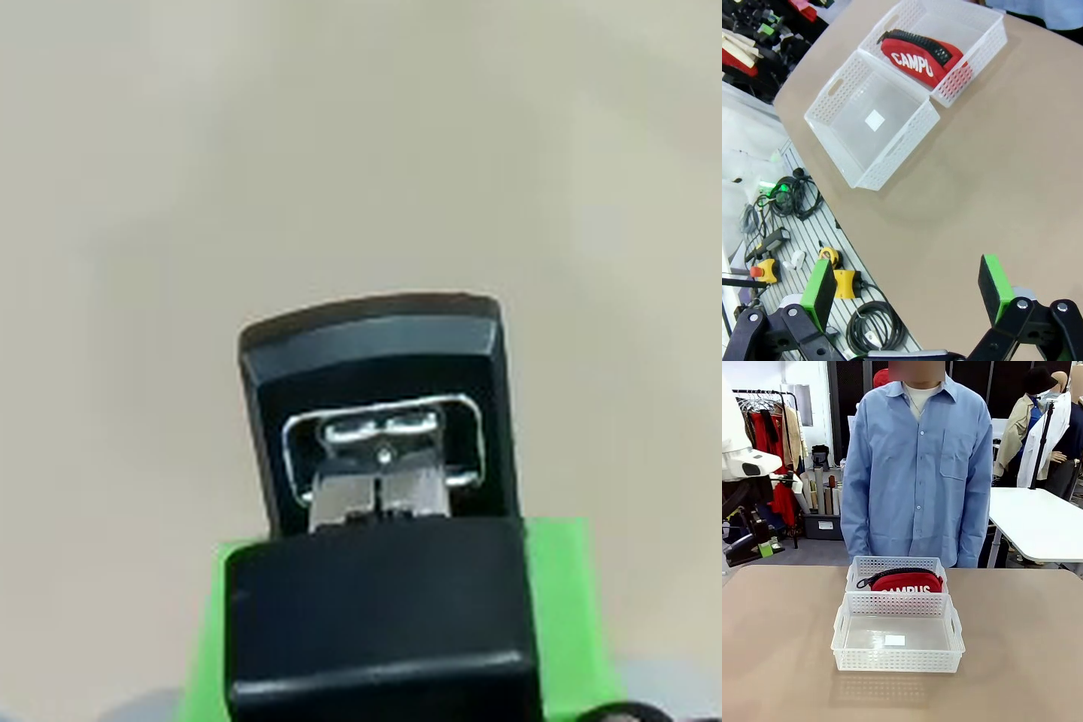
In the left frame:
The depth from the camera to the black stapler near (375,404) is 13.8 cm.
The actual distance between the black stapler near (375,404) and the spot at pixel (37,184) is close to 27.4 cm.
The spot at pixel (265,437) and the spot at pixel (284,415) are 0.4 cm apart.
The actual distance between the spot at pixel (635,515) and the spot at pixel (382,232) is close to 13.7 cm.
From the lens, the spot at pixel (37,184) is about 38.1 cm away.
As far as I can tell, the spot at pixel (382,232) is 38.3 cm from the camera.
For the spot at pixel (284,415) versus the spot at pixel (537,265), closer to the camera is the spot at pixel (284,415).
